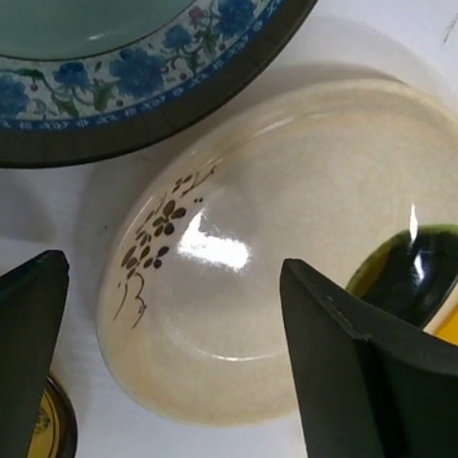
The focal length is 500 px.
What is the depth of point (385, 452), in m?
0.067
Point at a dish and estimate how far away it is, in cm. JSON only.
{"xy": [318, 174], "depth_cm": 17.5}
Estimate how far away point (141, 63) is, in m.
0.129
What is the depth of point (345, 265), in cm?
20.5
